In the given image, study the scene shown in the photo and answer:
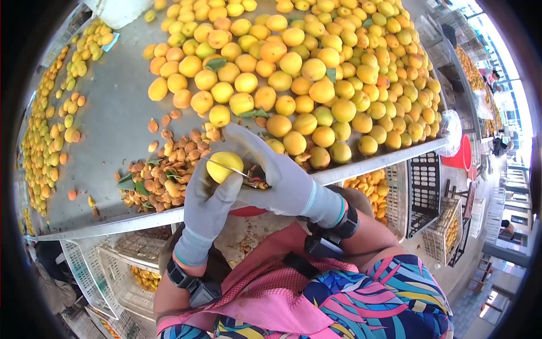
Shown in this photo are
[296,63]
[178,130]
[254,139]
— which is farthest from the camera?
[178,130]

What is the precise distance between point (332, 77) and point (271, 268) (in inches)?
17.39

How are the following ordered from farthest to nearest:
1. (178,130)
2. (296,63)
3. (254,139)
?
(178,130) > (296,63) > (254,139)

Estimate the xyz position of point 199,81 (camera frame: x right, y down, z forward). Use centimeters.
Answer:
(-15.1, -18.1, 27.3)

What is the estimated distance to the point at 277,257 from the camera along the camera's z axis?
1.323ft

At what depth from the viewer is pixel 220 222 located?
20.6cm

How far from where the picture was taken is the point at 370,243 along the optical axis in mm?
251

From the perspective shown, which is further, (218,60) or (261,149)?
(218,60)

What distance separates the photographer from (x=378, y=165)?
0.33m

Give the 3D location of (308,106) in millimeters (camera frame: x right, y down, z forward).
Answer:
(59, -136, 319)

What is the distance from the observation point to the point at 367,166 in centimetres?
32.8

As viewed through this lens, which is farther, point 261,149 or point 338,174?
point 338,174

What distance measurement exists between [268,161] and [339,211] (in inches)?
4.68

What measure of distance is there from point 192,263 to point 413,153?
55.1 centimetres

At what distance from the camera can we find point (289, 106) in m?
0.30

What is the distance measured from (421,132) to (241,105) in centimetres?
44.4

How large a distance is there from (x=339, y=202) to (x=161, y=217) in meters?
0.31

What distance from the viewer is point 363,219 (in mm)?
255

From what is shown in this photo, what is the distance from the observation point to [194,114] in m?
0.32

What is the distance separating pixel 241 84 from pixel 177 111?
0.471 ft

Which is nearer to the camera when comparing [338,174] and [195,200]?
[195,200]

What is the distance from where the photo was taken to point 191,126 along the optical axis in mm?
318

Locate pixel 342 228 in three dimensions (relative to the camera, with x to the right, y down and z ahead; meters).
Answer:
(0.095, 0.079, 0.237)
